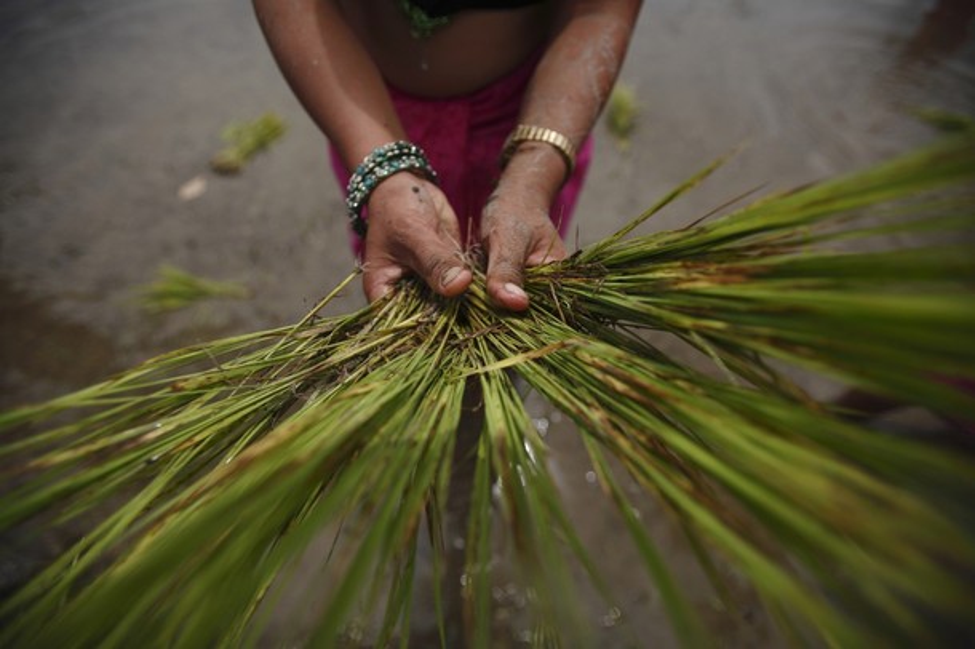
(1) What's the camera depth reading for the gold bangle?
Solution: Approximately 0.550 m.
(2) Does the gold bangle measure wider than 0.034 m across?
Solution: Yes
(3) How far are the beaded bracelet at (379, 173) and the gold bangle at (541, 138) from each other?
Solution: Just about 0.152 m.
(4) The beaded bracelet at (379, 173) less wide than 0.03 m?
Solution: No
